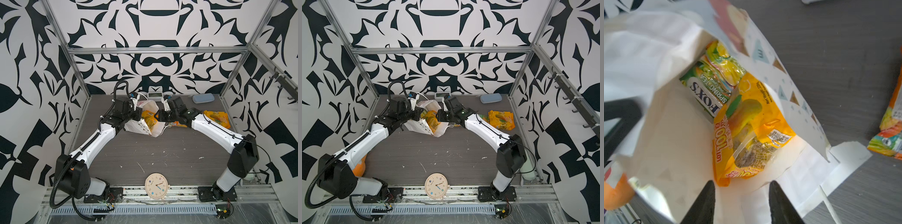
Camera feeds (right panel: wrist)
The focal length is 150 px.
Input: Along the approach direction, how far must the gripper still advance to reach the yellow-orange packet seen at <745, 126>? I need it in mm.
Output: 102mm from the fingertips.
